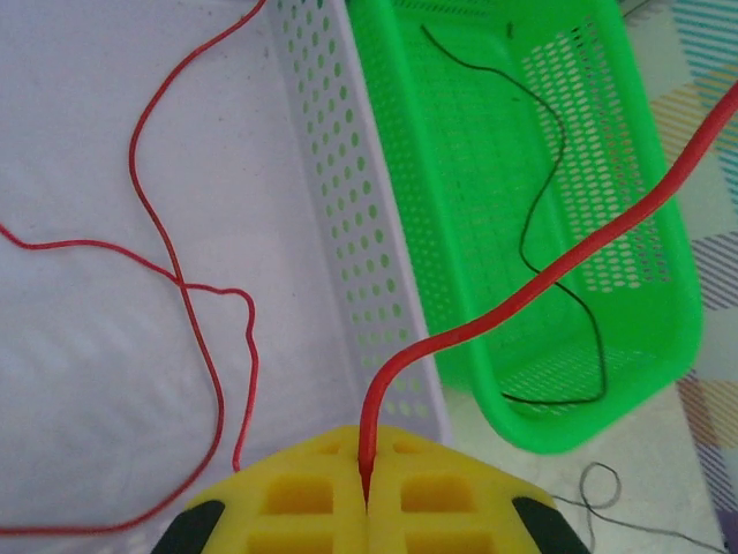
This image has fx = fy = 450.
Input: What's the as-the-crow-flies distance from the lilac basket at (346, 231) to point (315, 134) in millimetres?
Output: about 68mm
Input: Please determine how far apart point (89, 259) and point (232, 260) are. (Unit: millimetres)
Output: about 78mm
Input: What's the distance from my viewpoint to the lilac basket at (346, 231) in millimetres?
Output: about 288mm
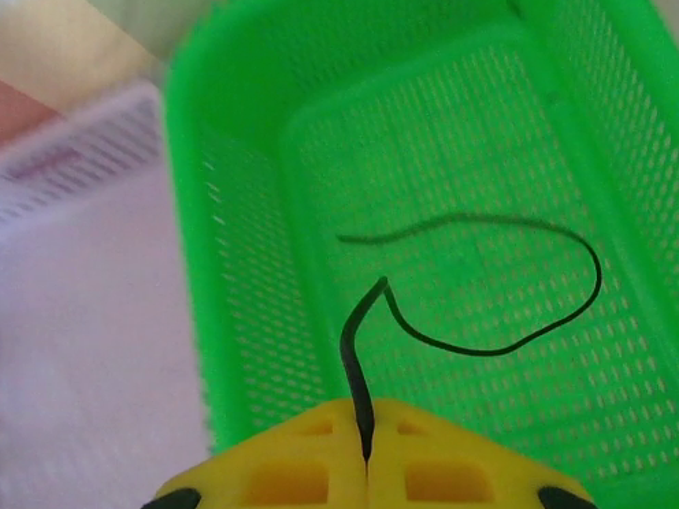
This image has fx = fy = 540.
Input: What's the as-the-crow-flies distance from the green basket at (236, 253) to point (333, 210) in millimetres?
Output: about 87mm
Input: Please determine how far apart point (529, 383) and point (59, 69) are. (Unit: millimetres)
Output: about 356mm
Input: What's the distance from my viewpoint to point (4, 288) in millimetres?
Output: about 477mm
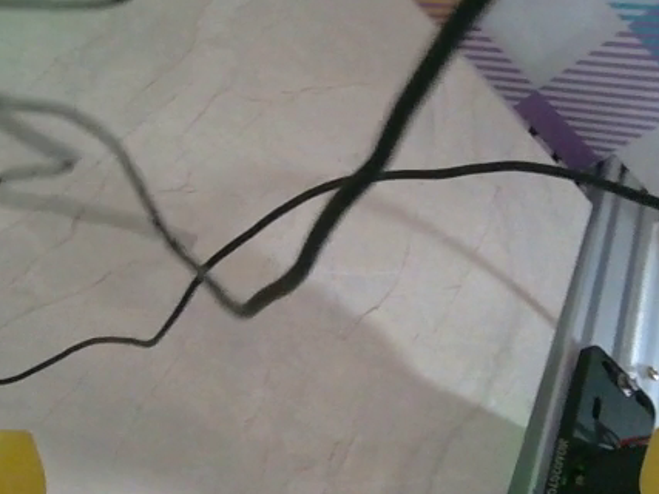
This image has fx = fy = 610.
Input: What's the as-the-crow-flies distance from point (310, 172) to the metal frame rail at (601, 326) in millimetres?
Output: about 241mm
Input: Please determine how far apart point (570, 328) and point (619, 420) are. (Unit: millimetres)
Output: about 63mm
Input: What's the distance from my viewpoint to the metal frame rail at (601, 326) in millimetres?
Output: about 419mm
